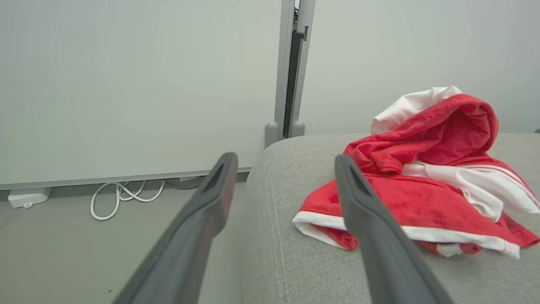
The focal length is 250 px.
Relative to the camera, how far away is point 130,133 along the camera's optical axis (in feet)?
2.172

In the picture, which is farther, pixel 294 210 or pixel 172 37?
pixel 172 37

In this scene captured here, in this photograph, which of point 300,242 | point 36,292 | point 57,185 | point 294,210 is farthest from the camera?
point 57,185

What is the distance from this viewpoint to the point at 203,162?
75.3 centimetres

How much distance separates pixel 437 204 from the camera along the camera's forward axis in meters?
0.205

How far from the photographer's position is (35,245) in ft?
2.055

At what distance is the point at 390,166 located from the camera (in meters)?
0.240

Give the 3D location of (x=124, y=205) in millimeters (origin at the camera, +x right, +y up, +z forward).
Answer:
(-425, -158, 748)

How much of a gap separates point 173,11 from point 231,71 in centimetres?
17.0

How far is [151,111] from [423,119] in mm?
607

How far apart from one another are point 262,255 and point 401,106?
24.4 cm

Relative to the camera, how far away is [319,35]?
58.8 cm

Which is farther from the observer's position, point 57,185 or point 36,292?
point 57,185

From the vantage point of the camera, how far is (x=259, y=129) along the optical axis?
2.359 ft

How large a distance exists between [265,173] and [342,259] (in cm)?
18.5

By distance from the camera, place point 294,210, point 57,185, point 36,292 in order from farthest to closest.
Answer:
point 57,185
point 36,292
point 294,210

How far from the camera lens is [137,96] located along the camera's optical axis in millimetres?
610

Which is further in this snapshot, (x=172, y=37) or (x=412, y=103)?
(x=172, y=37)

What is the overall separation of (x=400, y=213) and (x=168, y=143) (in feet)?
2.063

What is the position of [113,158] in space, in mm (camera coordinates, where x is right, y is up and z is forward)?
(-425, -18, 697)

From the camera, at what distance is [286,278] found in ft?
0.794

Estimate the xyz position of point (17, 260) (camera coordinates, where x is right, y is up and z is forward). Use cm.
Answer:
(-59.8, -25.6, 59.2)

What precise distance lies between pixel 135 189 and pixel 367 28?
810 millimetres
